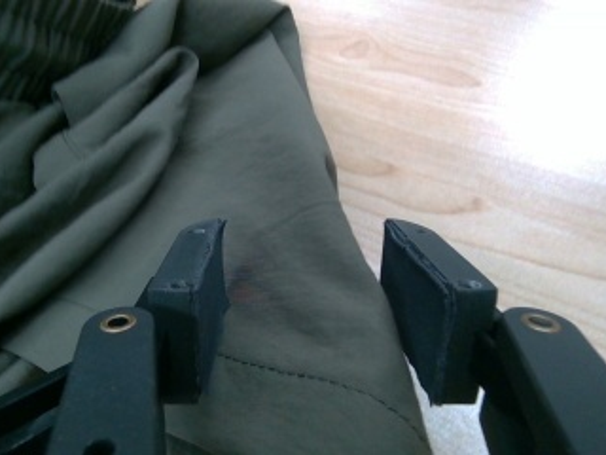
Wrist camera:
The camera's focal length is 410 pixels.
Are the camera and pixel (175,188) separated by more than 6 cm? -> yes
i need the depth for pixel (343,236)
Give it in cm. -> 11.5 cm, roughly.
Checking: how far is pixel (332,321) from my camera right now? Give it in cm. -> It's 9.7 cm away.
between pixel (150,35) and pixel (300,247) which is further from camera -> That's pixel (150,35).
